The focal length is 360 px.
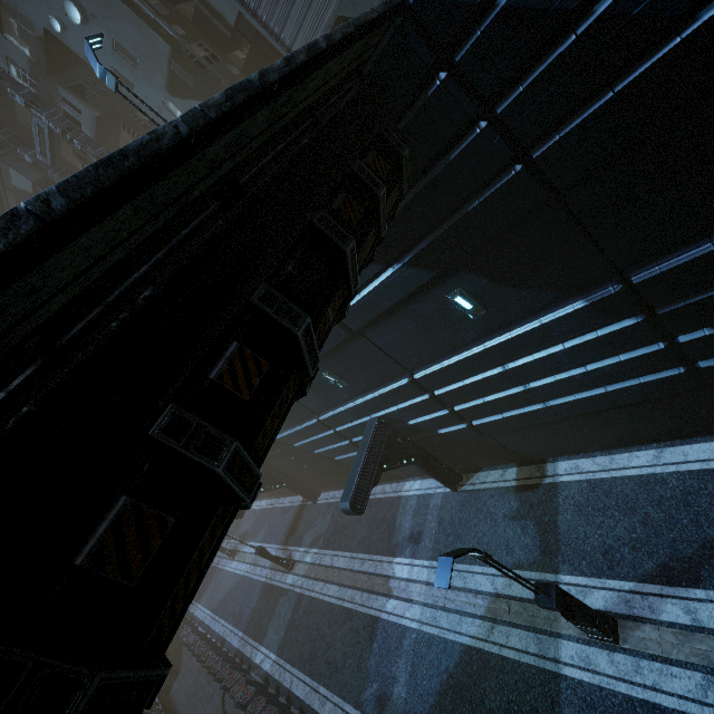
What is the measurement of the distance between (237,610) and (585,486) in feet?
77.0

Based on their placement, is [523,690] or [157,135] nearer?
[157,135]

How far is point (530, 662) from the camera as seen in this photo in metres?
9.52

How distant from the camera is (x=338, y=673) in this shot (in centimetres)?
1422

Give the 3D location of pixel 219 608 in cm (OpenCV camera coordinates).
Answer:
(-1003, 1832, 2600)

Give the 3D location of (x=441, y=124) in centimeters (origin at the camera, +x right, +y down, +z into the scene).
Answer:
(138, -381, 585)

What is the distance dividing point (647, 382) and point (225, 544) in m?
34.9

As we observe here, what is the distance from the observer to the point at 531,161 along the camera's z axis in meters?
5.89

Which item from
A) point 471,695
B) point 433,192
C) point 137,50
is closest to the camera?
point 433,192

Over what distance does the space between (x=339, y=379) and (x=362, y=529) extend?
9.81 meters

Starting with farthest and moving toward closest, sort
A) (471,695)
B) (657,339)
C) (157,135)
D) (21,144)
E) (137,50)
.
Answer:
1. (21,144)
2. (137,50)
3. (471,695)
4. (657,339)
5. (157,135)

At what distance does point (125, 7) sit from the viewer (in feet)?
57.1

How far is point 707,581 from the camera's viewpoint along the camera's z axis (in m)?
7.88

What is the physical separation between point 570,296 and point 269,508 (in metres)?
28.7

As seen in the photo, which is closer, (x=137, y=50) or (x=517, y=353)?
(x=517, y=353)

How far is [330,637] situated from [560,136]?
19226 mm

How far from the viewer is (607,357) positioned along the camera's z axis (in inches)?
332

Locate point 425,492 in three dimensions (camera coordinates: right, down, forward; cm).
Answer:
(316, 625, 1645)

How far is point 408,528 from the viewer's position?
15.9m

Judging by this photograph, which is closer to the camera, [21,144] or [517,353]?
[517,353]

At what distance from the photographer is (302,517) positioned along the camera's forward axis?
79.8ft

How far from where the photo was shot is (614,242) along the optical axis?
6566 mm

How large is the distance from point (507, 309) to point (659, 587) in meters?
7.48
